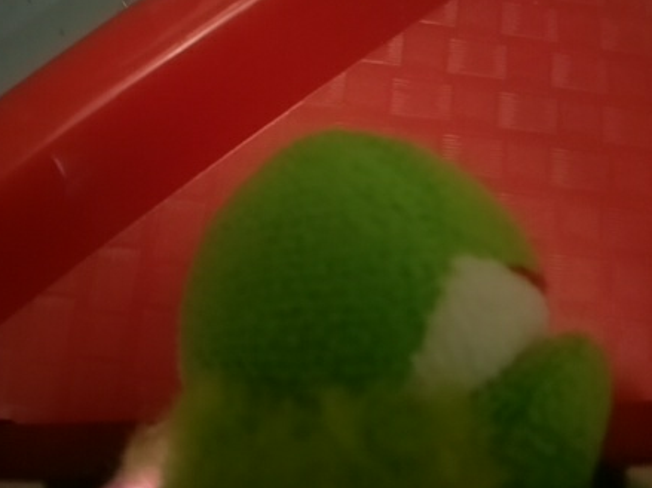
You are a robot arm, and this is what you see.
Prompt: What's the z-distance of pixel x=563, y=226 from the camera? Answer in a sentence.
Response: It's about 80 mm away.

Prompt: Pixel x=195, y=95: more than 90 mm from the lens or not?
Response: nope

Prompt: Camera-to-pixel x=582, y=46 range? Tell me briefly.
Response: Approximately 87 mm.

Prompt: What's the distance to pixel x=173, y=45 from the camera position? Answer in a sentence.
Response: It's about 68 mm away.

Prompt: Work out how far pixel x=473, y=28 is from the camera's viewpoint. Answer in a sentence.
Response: The depth is 87 mm.

